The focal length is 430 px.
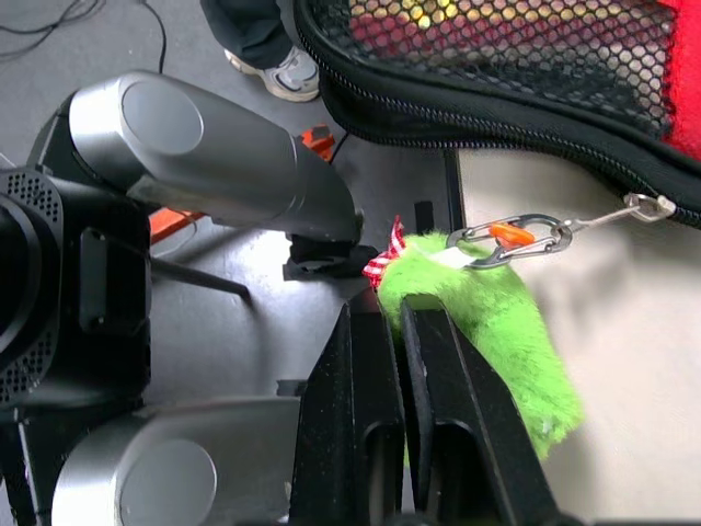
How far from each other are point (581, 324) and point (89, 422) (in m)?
0.249

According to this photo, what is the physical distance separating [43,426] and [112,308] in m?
0.068

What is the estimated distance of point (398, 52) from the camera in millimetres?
147

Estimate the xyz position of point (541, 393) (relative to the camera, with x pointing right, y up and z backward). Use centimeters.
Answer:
(4.6, -3.1, -9.9)

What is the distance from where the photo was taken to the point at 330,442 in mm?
60

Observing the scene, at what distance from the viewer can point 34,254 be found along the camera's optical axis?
210 millimetres

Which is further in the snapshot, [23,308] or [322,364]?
[23,308]

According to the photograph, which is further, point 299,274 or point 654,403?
point 299,274

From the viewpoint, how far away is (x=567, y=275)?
0.458 ft

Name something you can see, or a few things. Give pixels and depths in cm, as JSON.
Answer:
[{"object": "green fuzzy charm", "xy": [500, 329], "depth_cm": 9.9}, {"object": "small carabiner", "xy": [506, 233], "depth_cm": 11.5}]

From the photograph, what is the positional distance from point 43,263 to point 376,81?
7.35 inches

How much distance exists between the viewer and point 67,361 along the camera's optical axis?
0.711 feet

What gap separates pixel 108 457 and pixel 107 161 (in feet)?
0.572

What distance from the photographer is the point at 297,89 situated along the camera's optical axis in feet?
3.151

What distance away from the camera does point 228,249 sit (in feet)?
3.080

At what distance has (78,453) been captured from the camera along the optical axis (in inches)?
8.87

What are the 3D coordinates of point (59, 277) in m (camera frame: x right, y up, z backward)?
(-0.149, -0.008, -0.221)

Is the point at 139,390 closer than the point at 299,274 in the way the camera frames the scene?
Yes
